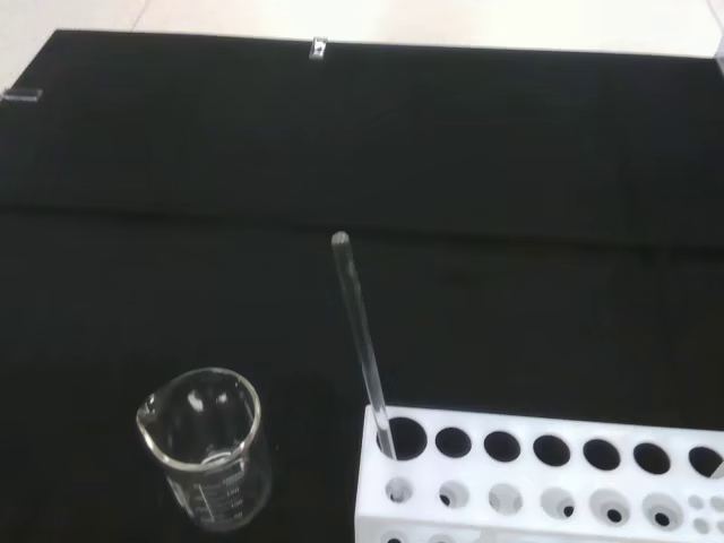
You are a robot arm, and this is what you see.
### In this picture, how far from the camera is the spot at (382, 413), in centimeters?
It's 40.9 centimeters away.

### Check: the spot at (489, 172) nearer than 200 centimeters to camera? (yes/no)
Yes

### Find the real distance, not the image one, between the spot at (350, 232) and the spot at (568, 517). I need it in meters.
About 0.345 meters.

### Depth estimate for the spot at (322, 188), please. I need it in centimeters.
I'd say 69.5 centimeters.

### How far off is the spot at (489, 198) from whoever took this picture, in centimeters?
Somewhere near 68.6 centimeters.

